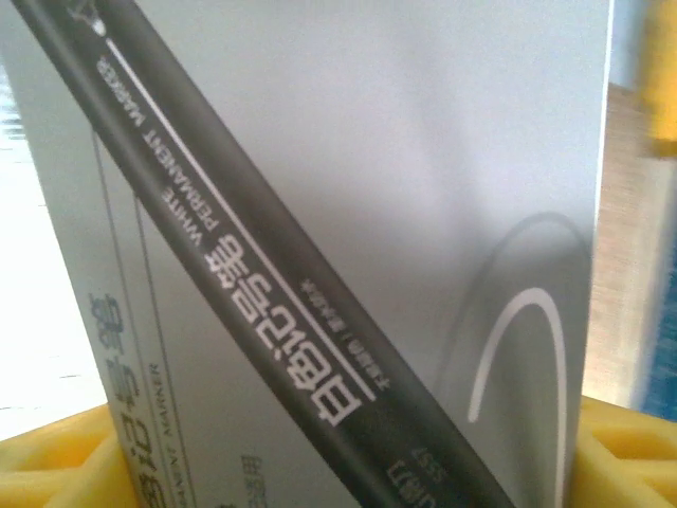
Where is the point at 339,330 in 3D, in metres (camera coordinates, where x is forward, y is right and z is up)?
(0.049, 0.000, -0.009)

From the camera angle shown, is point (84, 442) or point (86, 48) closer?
point (86, 48)

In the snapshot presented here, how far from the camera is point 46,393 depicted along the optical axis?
6.61 inches

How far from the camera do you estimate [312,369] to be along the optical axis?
1.96 inches

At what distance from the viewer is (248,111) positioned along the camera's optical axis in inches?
1.77

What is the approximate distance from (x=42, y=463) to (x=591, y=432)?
0.292 ft

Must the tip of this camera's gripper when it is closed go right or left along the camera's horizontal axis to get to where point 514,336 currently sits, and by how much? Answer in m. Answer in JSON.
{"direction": "right", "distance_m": 0.021}

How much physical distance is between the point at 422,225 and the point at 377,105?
0.57 inches

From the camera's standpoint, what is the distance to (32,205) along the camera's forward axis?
161 millimetres

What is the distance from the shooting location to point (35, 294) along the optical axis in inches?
6.46

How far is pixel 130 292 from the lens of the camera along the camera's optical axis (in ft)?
0.18

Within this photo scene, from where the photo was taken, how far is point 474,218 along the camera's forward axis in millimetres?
50

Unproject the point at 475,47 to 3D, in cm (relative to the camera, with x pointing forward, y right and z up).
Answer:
(4.5, 1.5, 2.3)

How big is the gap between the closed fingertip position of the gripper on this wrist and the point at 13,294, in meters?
0.15

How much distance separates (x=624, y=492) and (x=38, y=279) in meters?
0.20

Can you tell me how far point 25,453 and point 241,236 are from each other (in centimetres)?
5.3

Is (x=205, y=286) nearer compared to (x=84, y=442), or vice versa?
(x=205, y=286)

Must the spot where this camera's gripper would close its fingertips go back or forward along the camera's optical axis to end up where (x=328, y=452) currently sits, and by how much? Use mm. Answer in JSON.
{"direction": "back", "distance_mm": 42}

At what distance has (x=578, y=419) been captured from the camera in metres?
0.06

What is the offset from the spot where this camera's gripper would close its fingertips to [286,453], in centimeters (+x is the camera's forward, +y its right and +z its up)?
(-4.1, -0.9, 0.9)

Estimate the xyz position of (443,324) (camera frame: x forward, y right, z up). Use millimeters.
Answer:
(51, 13, -9)

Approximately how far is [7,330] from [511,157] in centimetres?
19.6

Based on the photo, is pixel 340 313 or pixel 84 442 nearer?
pixel 340 313

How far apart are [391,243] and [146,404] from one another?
4.2 centimetres

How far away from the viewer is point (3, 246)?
16.0cm
